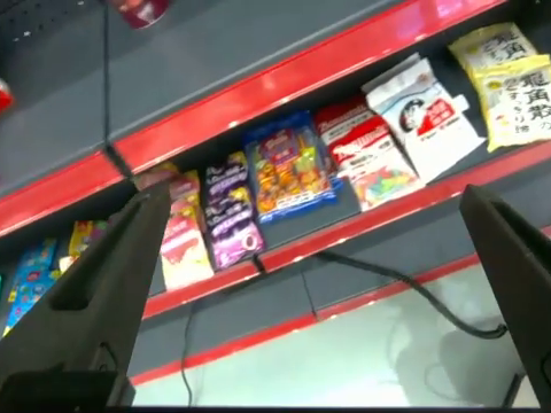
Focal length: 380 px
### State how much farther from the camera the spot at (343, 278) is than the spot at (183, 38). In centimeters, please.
Approximately 60.7 cm

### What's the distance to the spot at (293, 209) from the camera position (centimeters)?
Approximately 74.4 cm

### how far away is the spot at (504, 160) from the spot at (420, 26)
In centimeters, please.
Approximately 41.6 cm

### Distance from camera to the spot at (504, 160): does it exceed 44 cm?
Yes

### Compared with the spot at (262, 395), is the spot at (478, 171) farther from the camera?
No

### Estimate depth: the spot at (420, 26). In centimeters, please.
Approximately 37.2 cm

